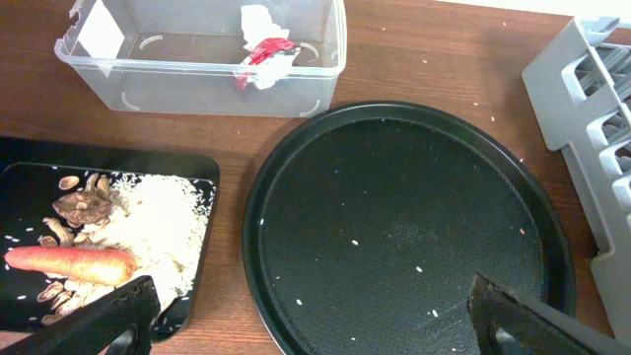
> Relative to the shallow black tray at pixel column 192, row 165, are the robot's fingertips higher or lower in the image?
Lower.
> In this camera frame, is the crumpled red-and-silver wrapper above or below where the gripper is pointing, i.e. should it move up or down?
Up.
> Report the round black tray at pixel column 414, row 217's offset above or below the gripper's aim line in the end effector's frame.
Down: 13.7 centimeters.
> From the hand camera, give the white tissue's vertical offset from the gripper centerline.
Up: 7.4 centimeters.
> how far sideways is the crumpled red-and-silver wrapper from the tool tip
Left: 7.0 centimeters.
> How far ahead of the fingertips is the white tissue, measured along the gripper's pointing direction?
42.8 centimeters.
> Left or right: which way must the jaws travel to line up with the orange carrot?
Left.
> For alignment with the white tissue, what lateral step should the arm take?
Left: 8.3 centimeters.
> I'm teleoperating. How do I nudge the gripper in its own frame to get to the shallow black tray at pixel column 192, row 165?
Left: 14.6 centimeters / down: 7.9 centimeters / forward: 27.1 centimeters.
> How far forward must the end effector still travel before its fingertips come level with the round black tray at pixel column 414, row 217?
24.9 centimeters.
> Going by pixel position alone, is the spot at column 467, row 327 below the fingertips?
Yes.
